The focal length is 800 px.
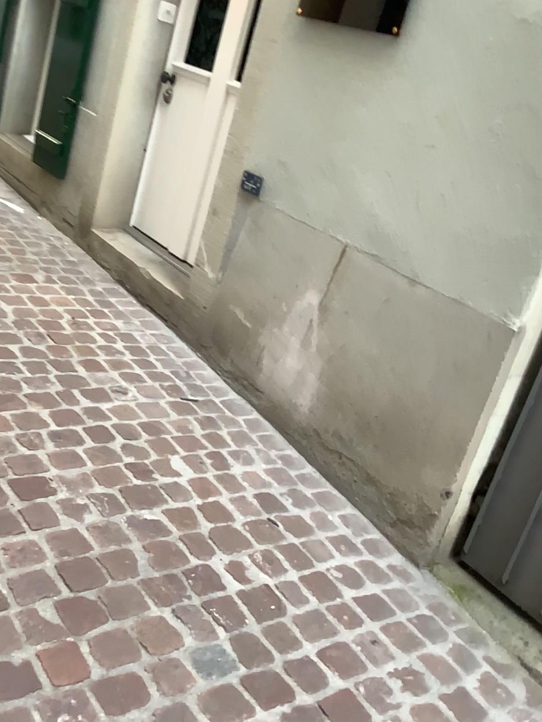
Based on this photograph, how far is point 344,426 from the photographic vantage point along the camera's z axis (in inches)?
102

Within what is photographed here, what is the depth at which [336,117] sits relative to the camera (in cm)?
262

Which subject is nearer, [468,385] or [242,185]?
[468,385]

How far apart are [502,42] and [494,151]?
293 mm

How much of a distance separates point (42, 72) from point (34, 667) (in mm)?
3298

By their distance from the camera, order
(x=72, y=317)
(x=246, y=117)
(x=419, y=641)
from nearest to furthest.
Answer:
(x=419, y=641) → (x=246, y=117) → (x=72, y=317)

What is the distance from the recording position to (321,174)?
2677mm

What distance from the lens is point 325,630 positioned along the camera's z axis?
1983mm

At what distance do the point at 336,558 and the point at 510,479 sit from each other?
535 millimetres

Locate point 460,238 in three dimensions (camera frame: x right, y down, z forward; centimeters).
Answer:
(54, -35, 225)

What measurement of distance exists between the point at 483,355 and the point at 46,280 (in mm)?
2048

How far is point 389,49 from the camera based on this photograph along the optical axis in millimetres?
2457

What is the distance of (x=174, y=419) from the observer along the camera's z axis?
271cm

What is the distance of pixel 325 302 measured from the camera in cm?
268

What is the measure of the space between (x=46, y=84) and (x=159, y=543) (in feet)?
9.40

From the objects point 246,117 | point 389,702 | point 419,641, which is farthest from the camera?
point 246,117

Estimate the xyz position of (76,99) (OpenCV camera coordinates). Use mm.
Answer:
(-994, -1339, 4010)

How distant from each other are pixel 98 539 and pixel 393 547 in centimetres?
89

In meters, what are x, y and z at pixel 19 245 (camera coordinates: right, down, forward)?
(-1.19, -0.55, 3.77)

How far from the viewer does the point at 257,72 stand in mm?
2853

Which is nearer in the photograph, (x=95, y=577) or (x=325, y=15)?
(x=95, y=577)

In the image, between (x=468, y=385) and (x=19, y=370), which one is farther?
(x=19, y=370)

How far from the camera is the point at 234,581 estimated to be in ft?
6.70
